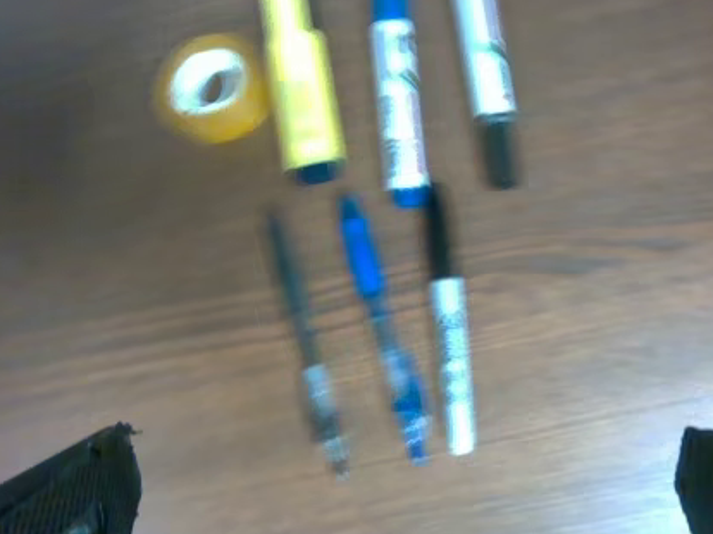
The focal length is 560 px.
Prompt: Straight-line check: does the blue marker @ <393, 28> lie within 40 cm of the fingertips?
Response: Yes

Prompt: Can you tell me which way the gripper should slide sideways to line up with the yellow tape roll @ <209, 88>?
Response: Left

Prompt: Is moving left what the black pen @ <446, 281> must do to come in line with the stationary gripper?
Response: Yes

